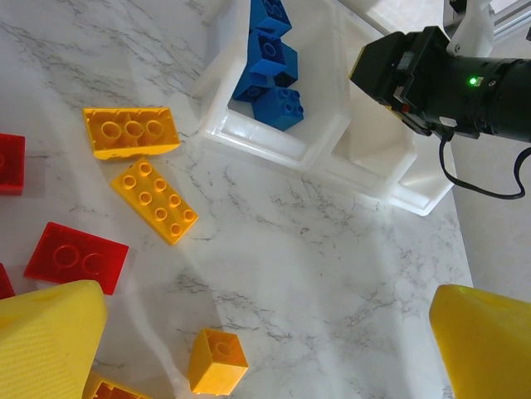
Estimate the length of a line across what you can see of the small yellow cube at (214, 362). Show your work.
True size ~ 4.2 cm
Edge pixels: (190, 359), (247, 367)
Size in the image = sqrt((247 - 190)**2 + (367 - 359)**2) = 58 px
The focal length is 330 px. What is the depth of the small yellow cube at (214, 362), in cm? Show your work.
Distance = focal length * true size / size in the image = 330 * 4.2 / 58 = 23.9 cm
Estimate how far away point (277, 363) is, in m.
0.284
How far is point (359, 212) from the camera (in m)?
0.417
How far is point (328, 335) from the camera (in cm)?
32.9
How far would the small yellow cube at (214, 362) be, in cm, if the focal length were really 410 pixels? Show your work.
Distance = focal length * true size / size in the image = 410 * 4.2 / 58 = 29.7 cm
